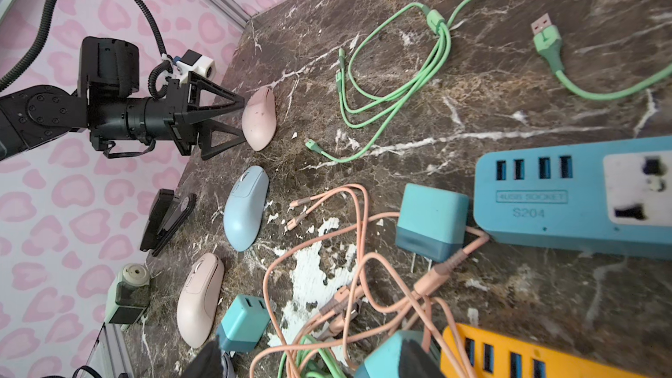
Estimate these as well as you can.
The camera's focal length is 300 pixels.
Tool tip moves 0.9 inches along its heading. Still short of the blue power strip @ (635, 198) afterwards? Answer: yes
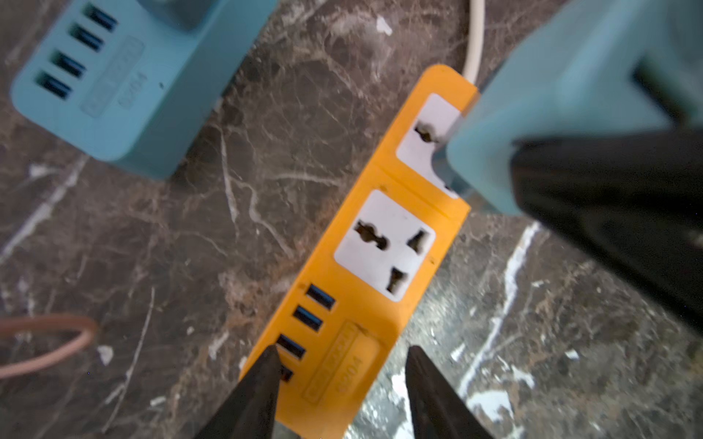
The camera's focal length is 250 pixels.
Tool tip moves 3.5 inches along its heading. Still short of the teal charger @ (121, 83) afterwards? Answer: no
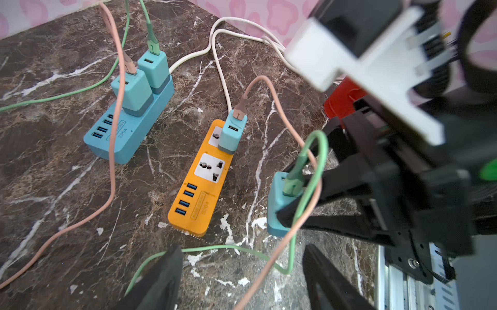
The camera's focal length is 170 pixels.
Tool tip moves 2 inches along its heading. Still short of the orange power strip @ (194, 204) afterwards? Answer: yes
